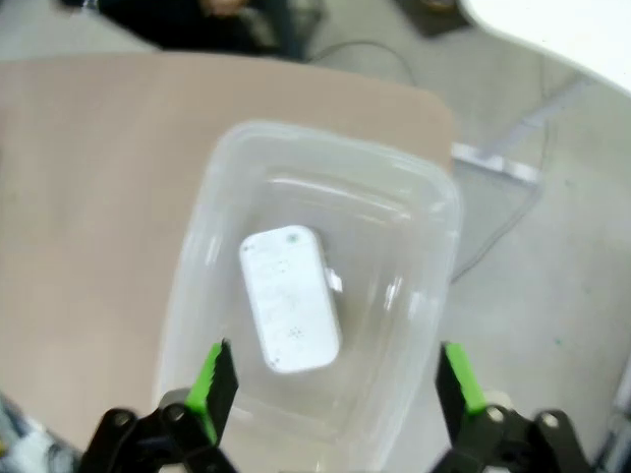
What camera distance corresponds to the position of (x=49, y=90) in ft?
1.409

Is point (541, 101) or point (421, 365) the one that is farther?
point (541, 101)

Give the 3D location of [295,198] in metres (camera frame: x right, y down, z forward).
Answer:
(-0.021, -0.040, 0.391)

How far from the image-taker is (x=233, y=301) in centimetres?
39.2

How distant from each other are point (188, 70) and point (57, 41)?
1.803m

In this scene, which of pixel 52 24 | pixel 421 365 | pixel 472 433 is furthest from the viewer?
pixel 52 24

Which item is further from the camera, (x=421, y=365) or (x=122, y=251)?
(x=122, y=251)

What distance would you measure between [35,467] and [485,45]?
2.087m

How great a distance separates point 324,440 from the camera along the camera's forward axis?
377mm

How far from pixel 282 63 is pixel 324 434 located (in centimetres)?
42.9

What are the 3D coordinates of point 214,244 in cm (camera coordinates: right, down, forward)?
(-9.3, 0.7, 32.9)

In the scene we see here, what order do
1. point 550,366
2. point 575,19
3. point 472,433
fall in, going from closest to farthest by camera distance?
1. point 472,433
2. point 575,19
3. point 550,366

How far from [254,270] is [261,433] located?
0.662ft

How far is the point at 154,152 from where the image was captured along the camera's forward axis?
407mm

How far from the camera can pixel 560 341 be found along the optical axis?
1.234 metres

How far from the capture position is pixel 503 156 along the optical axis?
1288mm

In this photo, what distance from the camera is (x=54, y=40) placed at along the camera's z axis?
4.679 ft

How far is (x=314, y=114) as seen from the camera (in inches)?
15.41

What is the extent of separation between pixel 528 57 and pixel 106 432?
175.4cm

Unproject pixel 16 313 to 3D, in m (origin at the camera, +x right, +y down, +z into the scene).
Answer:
(-0.460, 0.116, 0.425)

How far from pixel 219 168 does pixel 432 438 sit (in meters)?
1.326

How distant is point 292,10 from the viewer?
3.265 feet

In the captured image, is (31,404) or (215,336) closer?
(215,336)
